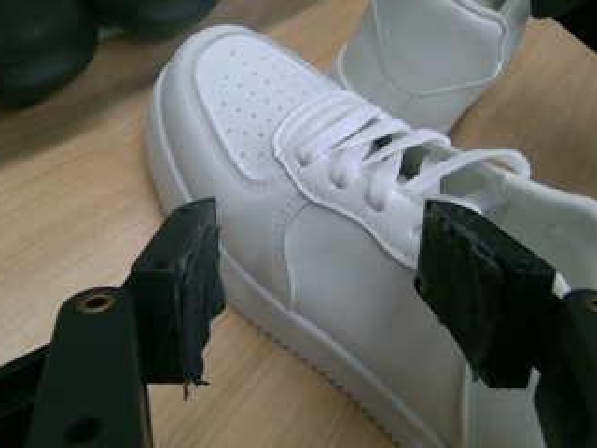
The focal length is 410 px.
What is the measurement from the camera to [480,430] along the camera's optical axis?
4.99 inches

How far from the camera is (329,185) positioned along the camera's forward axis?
148 mm

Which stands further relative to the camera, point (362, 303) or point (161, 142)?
point (161, 142)

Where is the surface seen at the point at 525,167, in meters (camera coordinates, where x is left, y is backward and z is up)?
(-0.082, -0.149, 0.021)

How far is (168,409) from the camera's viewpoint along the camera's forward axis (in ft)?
0.522

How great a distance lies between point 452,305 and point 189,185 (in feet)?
0.385

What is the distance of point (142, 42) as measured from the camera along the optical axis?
241 millimetres

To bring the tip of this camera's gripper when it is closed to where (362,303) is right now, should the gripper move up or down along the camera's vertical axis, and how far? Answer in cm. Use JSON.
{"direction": "down", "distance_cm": 2.1}

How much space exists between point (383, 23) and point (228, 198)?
13.2cm

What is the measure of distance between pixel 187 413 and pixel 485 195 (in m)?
0.143

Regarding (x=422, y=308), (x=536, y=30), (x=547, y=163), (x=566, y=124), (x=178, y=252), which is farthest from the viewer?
(x=536, y=30)

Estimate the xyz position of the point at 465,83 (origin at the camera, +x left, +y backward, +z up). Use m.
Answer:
(-0.089, -0.219, 0.075)

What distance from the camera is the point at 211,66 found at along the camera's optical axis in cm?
17.4

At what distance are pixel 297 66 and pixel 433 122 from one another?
0.301 feet

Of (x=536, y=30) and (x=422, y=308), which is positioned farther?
(x=536, y=30)

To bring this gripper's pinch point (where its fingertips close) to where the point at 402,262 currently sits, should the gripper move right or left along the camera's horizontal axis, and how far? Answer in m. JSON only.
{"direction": "right", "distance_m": 0.030}

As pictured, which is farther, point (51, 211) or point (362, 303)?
point (51, 211)

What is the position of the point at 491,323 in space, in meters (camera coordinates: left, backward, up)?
(-0.036, -0.076, -0.018)

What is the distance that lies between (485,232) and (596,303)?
2.2 cm

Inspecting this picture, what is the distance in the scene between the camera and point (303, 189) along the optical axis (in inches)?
5.90

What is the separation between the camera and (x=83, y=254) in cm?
17.4

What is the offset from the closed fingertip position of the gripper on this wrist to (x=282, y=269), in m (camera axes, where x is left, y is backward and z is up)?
(0.011, -0.042, -0.010)

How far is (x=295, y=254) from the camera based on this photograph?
15.3cm

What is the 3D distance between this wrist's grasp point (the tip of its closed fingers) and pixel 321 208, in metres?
0.037

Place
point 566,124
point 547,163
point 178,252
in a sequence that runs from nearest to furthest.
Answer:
point 178,252 → point 547,163 → point 566,124

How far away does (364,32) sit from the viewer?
0.227 metres

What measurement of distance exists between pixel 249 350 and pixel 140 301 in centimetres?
11.9
